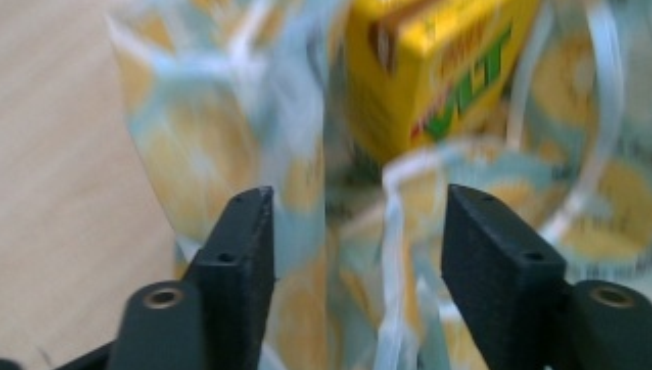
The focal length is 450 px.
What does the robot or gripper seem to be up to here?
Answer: It seems to be handling a patterned bag, perhaps to put something in it or take something out.
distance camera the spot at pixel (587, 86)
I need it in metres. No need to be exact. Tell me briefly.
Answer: 0.20 m or so.
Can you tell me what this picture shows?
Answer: A blurry close-up shows two dark gripper fingers over an open light blue bag with a yellow pattern and pale trim, with a yellow box inside it, on a light wood-look surface.
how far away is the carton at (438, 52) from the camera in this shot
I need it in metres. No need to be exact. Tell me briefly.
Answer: It's about 0.15 m away.
